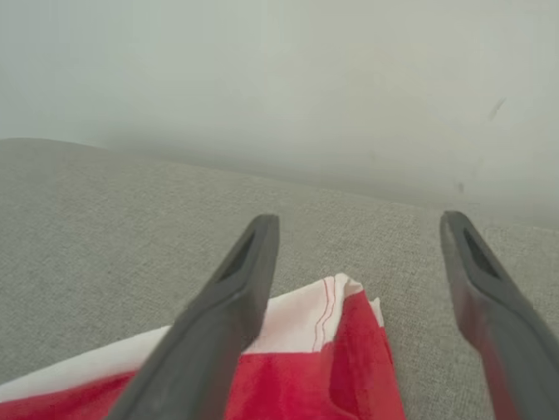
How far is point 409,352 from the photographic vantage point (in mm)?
167

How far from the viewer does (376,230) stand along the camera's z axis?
0.781 ft

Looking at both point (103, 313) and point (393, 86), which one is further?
point (393, 86)

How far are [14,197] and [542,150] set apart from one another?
0.46 metres

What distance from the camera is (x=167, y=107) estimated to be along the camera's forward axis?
51.8 cm

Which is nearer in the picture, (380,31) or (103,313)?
(103,313)

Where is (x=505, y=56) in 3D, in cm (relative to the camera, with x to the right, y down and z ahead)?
(16.1, -11.2, 27.0)

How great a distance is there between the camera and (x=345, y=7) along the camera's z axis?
320mm

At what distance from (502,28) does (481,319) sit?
0.27 m

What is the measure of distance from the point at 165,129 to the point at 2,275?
27.6 cm

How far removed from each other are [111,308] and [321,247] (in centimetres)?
11.9

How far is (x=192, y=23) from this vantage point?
0.42m

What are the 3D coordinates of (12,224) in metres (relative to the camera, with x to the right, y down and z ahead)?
(-0.207, 0.012, 0.374)

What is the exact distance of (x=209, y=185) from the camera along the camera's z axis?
34.3cm

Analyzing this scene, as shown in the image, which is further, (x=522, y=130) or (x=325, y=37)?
(x=325, y=37)

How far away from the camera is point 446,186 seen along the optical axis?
36.9 centimetres

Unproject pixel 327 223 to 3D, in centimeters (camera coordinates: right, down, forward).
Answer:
(3.0, 0.8, 25.8)

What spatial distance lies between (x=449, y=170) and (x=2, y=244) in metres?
0.36

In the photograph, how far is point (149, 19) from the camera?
445 millimetres

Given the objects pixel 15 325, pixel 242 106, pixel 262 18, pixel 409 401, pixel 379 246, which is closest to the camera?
pixel 409 401

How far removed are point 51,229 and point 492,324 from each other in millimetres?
345

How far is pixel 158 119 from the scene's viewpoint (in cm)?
54.1

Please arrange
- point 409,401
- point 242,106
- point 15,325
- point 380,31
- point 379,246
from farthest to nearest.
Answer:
point 242,106
point 380,31
point 15,325
point 379,246
point 409,401
